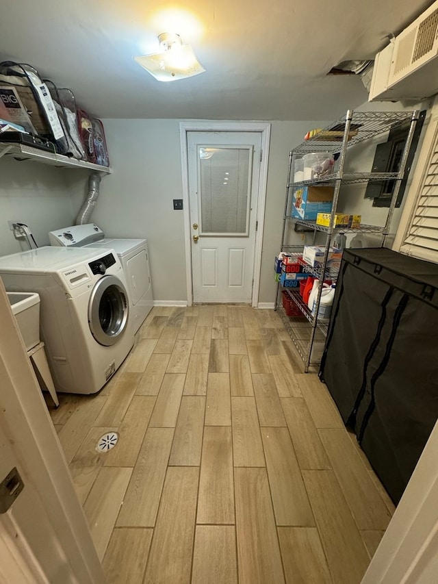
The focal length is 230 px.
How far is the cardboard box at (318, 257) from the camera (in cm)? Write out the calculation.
Edges: (302, 256), (341, 256)
Real span ≈ 31.5 cm
Apparent span = 341 - 302 = 39 px
Distance = focal length · real span / apparent span = 230 · 31.5 / 39 = 185.8 cm
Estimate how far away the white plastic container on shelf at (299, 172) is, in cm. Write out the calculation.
Edges: (299, 158), (298, 182)
Real span ≈ 23.1 cm
Apparent span = √((299 - 298)² + (182 - 158)²) = 24 px
Distance = focal length · real span / apparent span = 230 · 23.1 / 24 = 221.4 cm
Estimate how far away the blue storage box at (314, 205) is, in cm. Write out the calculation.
Edges: (291, 203), (332, 203)
Real span ≈ 34.6 cm
Apparent span = 332 - 291 = 41 px
Distance = focal length · real span / apparent span = 230 · 34.6 / 41 = 194.1 cm
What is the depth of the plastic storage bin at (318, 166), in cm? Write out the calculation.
Edges: (303, 165), (333, 165)
Real span ≈ 23.8 cm
Apparent span = 333 - 303 = 30 px
Distance = focal length · real span / apparent span = 230 · 23.8 / 30 = 182.5 cm
